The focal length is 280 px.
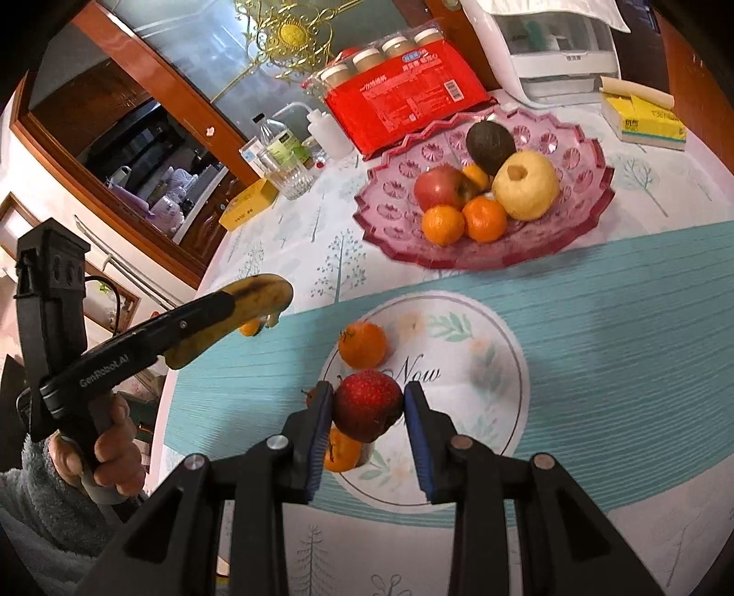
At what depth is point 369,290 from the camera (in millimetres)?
319

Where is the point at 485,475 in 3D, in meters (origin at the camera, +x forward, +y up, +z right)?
(0.063, -0.044, 0.032)

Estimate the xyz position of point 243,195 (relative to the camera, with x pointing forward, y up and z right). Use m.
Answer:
(0.665, 0.331, -0.342)

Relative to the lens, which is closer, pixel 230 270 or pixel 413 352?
pixel 413 352

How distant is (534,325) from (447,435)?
16.8 centimetres

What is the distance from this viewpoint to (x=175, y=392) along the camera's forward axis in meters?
0.457

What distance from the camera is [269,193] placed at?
0.625 metres

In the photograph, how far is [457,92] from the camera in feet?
1.226

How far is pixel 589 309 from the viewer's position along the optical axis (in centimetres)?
18.3

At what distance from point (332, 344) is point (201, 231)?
4.894 ft

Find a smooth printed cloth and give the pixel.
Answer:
(597, 330)

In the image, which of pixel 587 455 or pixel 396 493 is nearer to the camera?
pixel 587 455

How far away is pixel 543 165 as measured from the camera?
19.6 cm

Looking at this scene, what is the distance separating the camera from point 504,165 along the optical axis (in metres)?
0.229

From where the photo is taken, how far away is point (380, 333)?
0.831 ft

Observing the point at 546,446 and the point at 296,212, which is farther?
the point at 296,212

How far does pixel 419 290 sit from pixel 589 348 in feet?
0.575

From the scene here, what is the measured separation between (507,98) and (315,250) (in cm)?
49.9

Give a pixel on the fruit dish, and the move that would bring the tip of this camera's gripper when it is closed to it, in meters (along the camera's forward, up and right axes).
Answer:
[592,201], offset (0.031, 0.129, 0.183)
